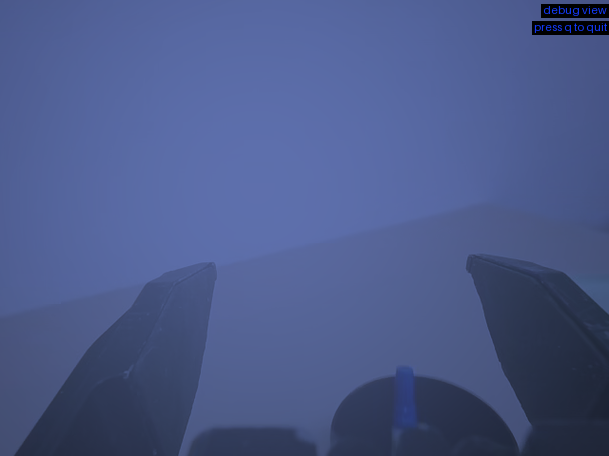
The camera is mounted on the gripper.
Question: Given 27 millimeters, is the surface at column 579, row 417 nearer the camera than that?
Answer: no

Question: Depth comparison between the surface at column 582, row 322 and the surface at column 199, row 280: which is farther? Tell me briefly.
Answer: The surface at column 199, row 280 is farther.

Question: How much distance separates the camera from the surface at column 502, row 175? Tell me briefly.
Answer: Somewhere near 830 millimeters.

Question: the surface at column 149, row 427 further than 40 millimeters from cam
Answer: yes

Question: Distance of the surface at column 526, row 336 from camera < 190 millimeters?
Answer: yes

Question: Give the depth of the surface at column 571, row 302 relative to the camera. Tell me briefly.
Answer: Depth: 69 millimeters.

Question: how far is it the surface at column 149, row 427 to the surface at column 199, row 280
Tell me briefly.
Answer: Straight line: 36 millimeters.

